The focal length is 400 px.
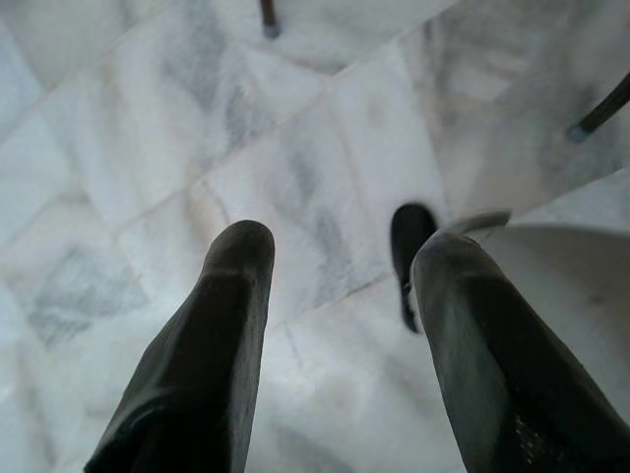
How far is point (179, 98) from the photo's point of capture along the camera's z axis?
0.649 metres

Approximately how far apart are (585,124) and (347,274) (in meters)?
0.388

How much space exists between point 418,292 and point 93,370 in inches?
31.96

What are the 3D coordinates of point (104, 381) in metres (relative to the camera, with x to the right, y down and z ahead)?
(-0.396, 0.271, 0.742)

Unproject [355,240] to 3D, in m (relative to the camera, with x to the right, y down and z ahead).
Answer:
(0.061, 0.006, 0.625)

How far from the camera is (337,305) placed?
0.644m

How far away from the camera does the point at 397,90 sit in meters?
0.589

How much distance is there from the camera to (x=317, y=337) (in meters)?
0.657

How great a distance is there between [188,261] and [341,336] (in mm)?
288

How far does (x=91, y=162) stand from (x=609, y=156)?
0.820 metres

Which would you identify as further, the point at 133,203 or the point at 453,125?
the point at 133,203

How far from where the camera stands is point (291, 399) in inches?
26.84

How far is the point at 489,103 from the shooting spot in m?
0.570

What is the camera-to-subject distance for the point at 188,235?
677 mm

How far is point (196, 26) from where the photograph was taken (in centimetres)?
63.0

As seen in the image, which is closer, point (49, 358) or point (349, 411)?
point (349, 411)

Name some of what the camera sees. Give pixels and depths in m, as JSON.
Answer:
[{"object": "marble floor", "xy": [127, 127], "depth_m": 0.672}]

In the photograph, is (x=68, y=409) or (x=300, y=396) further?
(x=68, y=409)
